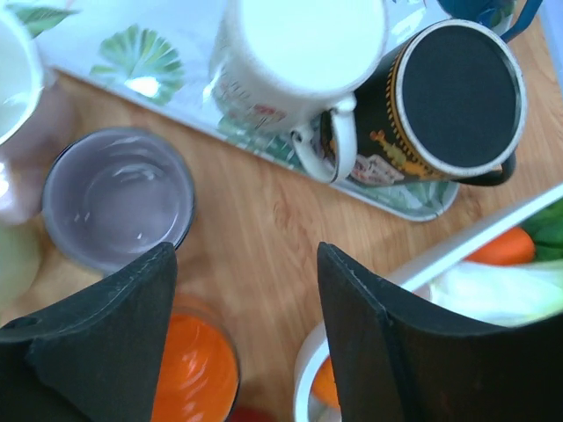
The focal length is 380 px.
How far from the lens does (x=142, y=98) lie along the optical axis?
296 millimetres

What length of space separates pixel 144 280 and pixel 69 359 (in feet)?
0.144

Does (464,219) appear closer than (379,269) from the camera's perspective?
No

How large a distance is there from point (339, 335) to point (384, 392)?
0.037m

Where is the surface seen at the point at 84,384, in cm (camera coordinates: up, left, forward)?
(-3.2, 3.6, 6.6)

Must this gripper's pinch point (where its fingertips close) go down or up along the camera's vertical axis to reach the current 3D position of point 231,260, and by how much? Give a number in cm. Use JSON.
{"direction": "down", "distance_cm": 2.6}

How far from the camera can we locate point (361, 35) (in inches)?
9.15

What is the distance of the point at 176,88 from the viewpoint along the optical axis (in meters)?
0.308

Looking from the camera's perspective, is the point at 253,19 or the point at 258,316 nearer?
the point at 253,19

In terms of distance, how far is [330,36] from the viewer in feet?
0.746

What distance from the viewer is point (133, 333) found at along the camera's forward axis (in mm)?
92

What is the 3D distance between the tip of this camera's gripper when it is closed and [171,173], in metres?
0.109

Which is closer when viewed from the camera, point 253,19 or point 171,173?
point 253,19

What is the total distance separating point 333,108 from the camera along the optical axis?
0.242 m

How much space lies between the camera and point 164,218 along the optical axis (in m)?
0.242

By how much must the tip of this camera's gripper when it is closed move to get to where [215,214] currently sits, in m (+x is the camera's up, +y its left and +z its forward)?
(0.014, 0.038, 0.172)

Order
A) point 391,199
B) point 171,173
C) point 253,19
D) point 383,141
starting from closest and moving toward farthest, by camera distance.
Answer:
point 253,19 → point 171,173 → point 383,141 → point 391,199

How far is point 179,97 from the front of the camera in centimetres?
30.8

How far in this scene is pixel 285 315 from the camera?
335 millimetres

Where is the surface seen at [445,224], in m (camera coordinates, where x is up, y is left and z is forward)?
(-0.013, -0.161, 0.386)

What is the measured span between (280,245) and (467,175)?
156 mm

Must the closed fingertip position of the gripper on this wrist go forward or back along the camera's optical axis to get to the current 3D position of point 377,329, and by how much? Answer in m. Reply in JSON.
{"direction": "back", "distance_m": 0.066}

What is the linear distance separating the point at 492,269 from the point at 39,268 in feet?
1.147

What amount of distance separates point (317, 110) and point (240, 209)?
11.7cm

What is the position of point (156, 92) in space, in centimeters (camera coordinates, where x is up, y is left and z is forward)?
(9.8, 10.4, 30.3)

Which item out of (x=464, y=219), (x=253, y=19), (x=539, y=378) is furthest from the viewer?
(x=464, y=219)

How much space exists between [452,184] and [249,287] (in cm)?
21.5
